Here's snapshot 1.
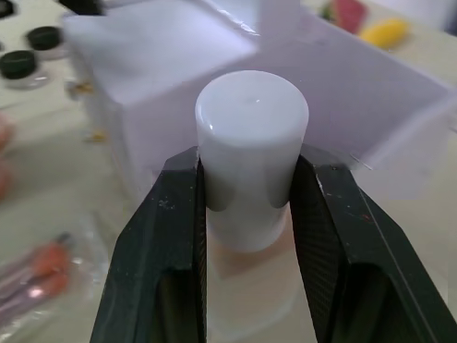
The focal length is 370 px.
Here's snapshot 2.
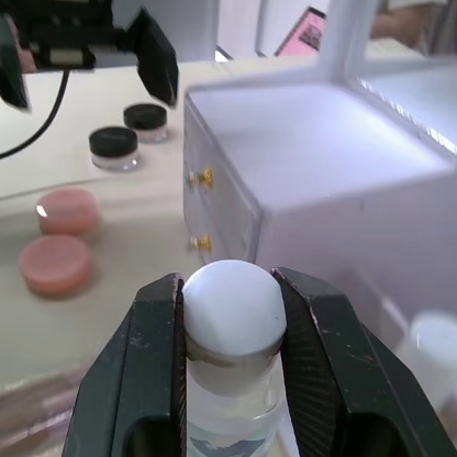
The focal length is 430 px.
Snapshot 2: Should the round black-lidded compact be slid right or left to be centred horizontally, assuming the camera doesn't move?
Right.

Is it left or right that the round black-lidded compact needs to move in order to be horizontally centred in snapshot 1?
Right.

